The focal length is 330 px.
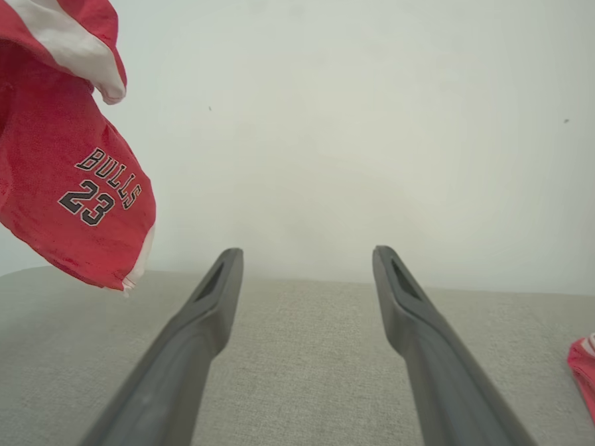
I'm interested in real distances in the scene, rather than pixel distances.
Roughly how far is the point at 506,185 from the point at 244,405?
498 millimetres

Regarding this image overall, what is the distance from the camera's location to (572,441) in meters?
0.194

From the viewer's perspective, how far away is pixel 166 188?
680 mm

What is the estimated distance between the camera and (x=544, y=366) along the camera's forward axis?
10.32 inches

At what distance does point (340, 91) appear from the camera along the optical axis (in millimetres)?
538

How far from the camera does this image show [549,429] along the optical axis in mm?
204

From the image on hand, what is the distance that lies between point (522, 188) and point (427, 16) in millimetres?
297

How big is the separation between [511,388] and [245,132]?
0.535 m

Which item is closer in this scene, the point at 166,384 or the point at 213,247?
the point at 166,384

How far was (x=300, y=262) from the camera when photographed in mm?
645

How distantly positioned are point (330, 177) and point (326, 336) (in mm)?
325

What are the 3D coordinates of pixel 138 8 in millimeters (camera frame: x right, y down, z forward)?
(-269, -365, 593)

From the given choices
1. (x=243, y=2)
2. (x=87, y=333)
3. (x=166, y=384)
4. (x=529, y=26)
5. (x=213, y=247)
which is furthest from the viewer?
(x=213, y=247)

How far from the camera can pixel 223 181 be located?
2.104 feet

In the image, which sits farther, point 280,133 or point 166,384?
point 280,133

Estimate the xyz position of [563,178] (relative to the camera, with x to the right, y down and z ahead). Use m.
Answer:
(0.411, -0.070, 0.477)

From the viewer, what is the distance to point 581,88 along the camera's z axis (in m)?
0.441
